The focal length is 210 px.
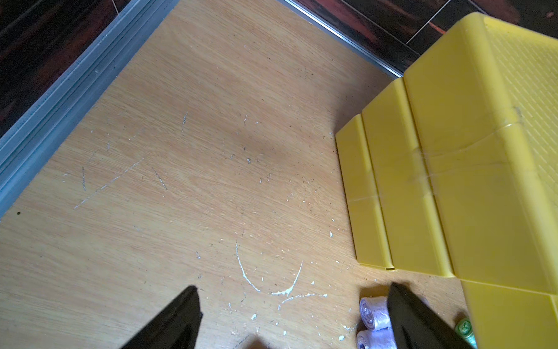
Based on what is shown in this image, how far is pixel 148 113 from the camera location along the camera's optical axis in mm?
304

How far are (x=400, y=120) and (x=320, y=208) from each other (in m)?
0.166

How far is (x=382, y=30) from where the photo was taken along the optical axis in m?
0.438

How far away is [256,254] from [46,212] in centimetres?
23.8

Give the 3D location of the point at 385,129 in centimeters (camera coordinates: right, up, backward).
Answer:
(12.7, 5.0, -24.5)

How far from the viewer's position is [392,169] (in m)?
0.239

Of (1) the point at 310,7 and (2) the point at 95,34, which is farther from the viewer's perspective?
(1) the point at 310,7

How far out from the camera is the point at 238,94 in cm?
34.8

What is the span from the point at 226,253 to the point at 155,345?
0.714 ft

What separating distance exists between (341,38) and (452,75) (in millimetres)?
341

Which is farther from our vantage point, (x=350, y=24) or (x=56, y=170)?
(x=350, y=24)

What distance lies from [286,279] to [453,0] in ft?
1.710

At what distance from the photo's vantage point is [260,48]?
1.264ft

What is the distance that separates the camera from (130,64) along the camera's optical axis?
1.042 ft

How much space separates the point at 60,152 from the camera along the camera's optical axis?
26.7 cm

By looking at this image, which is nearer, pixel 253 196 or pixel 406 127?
pixel 406 127

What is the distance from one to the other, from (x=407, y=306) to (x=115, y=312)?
29.2 centimetres

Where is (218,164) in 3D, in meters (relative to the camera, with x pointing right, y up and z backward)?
(-0.086, 0.013, -0.310)

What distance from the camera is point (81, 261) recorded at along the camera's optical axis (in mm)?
244

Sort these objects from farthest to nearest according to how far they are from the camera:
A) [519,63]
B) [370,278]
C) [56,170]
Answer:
[370,278] > [56,170] > [519,63]

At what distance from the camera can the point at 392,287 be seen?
0.088m

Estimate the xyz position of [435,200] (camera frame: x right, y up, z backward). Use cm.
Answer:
(15.2, -2.4, -19.6)

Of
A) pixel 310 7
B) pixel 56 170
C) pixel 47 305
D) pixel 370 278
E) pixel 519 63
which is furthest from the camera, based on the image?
pixel 310 7
